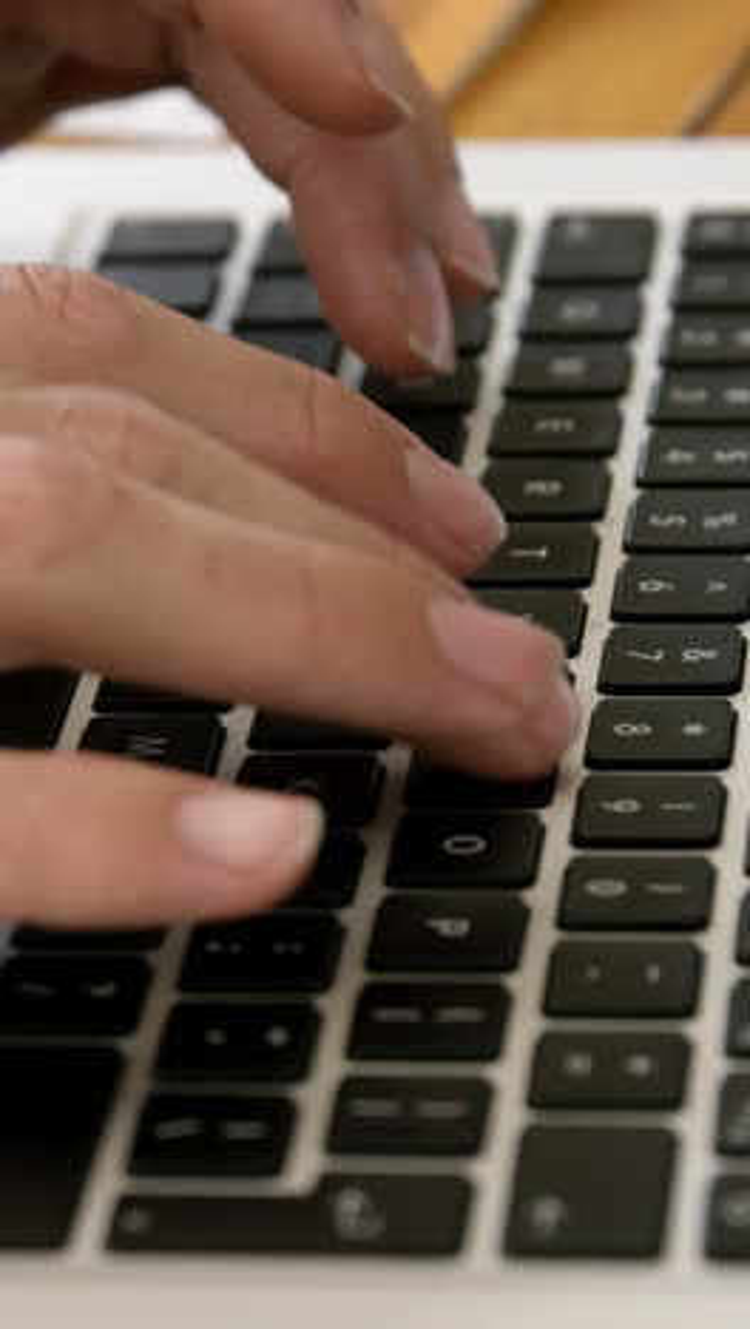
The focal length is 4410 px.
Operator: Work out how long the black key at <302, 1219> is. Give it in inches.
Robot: 1.3
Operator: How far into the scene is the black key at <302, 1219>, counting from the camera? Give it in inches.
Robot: 16.6
